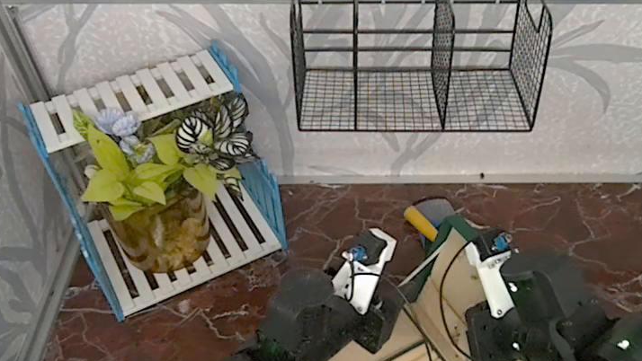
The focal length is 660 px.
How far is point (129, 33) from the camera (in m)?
1.034
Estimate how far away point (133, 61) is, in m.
1.079
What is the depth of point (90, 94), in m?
0.967
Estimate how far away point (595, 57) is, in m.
1.082
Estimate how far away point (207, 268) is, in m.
1.085
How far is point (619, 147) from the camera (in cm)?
122.9
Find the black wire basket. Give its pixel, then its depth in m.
(369, 54), 1.081 m
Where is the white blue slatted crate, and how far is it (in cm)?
(246, 224), 114.2 cm
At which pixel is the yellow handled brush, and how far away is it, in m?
(426, 215), 1.154 m
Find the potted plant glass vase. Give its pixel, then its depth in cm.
(156, 182), 88.1 cm
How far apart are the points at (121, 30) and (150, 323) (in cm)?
46.1
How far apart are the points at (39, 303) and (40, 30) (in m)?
0.446
